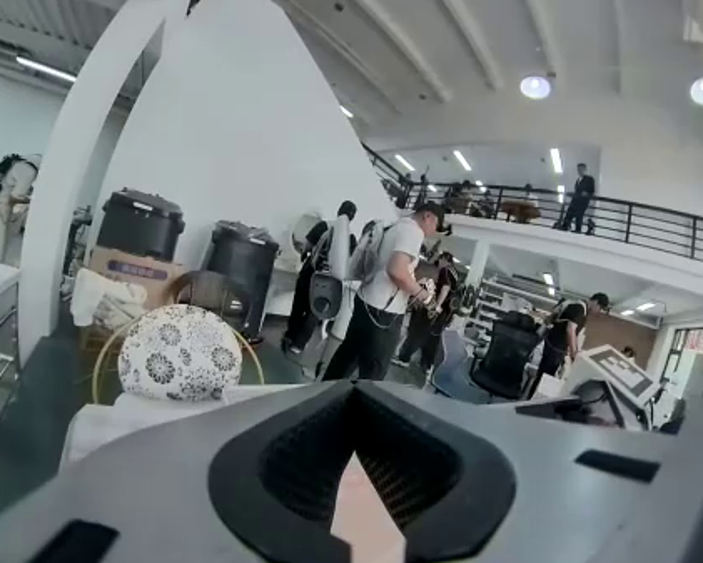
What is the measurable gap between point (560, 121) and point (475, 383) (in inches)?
229.91

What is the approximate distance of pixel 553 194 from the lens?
4200 millimetres

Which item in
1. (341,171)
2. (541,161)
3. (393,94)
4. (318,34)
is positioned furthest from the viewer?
(393,94)

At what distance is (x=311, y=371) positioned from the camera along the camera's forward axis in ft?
7.34

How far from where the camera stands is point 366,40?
4.28 metres

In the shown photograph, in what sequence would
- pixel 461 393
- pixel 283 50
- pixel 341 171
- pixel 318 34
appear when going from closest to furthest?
pixel 461 393
pixel 283 50
pixel 341 171
pixel 318 34

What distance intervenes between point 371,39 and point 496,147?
394.0cm

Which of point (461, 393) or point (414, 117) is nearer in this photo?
point (461, 393)

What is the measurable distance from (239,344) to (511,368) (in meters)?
2.52

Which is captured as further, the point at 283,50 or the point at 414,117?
the point at 414,117

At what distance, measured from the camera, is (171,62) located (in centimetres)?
148.3

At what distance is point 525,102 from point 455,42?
2.10 meters

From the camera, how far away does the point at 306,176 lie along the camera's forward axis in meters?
2.78

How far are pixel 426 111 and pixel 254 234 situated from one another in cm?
637.8

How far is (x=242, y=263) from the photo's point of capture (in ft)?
6.11

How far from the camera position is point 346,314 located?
10.923 feet

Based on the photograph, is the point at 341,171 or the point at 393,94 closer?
the point at 341,171

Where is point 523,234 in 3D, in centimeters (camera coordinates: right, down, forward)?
(323.6, -83.1, 417.0)

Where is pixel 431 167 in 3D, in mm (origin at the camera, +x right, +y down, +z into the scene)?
(2446, -3408, 6981)

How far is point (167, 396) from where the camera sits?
64.6 cm

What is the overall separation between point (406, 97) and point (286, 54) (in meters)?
5.10

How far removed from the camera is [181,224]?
5.230ft

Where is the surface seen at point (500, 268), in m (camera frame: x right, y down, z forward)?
(3.871, -0.301, 6.043)
